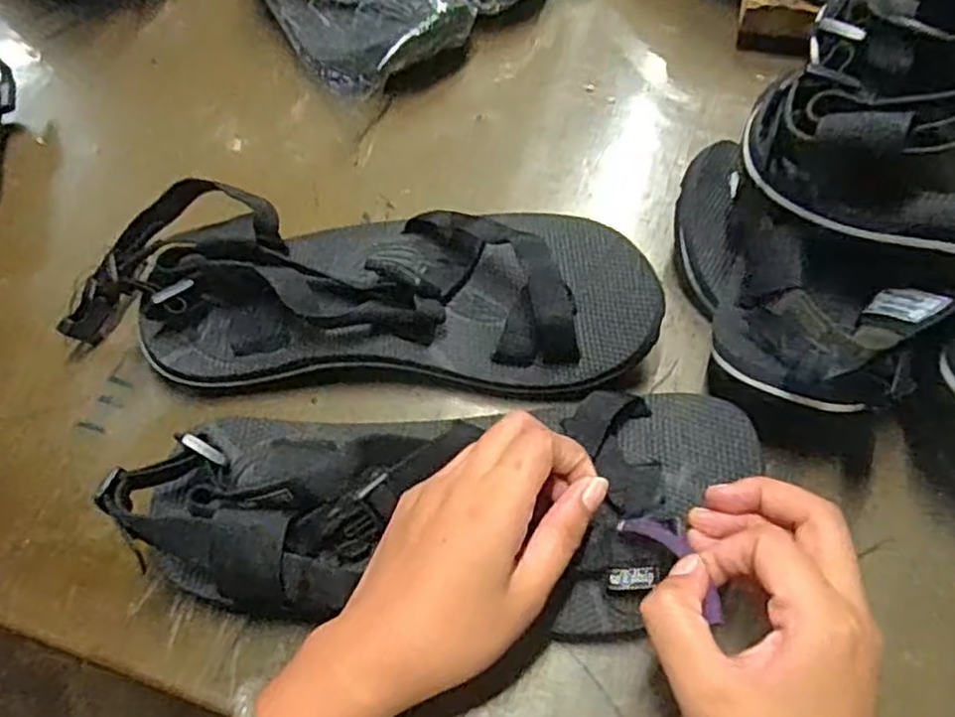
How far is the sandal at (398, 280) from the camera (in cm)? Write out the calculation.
Edge pixels: (90, 276), (660, 333)
Actual span ≈ 31.4 cm
Span in the image = sqrt((660 - 90)^2 + (333 - 276)^2) = 573 px
Focal length ≈ 710 px
Depth = focal length * actual span / span in the image = 710 * 31.4 / 573 = 38.9 cm
